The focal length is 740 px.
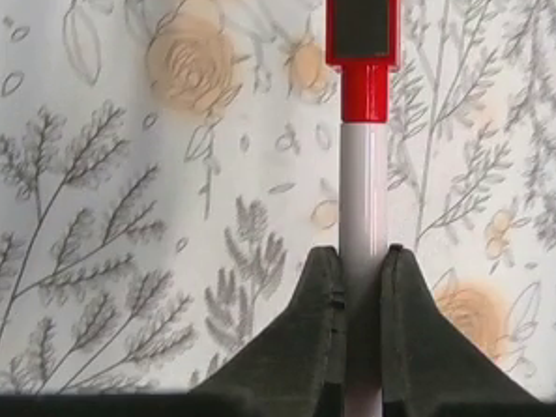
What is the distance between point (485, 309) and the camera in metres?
0.278

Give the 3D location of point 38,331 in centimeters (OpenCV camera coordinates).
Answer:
(-6.4, 3.3, 21.0)

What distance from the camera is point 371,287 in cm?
13.0

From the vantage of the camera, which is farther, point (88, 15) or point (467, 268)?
point (467, 268)

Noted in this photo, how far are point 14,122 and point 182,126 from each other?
0.147 ft

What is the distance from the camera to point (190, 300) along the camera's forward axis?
0.227 metres

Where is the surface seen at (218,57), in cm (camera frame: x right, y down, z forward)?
(-1.7, -4.5, 22.0)

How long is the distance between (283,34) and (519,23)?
9.9 cm

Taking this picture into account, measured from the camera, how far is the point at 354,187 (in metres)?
0.135

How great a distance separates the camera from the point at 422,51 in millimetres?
250

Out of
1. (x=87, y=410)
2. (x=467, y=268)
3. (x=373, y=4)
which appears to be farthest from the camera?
(x=467, y=268)

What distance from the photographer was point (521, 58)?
270 mm

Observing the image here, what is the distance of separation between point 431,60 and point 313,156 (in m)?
0.057

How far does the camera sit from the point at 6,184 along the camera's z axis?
7.92 inches

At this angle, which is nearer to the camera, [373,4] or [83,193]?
[373,4]

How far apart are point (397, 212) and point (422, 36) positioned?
62 mm

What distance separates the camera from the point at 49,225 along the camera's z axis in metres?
0.207

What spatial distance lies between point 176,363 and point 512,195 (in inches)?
5.48

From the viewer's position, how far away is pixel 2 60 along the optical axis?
0.197 metres

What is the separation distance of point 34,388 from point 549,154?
0.655 feet

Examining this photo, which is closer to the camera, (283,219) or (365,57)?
(365,57)

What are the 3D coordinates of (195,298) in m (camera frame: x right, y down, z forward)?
(-0.024, 0.027, 0.228)

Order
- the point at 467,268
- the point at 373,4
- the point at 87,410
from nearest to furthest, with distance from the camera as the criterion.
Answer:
the point at 87,410 < the point at 373,4 < the point at 467,268
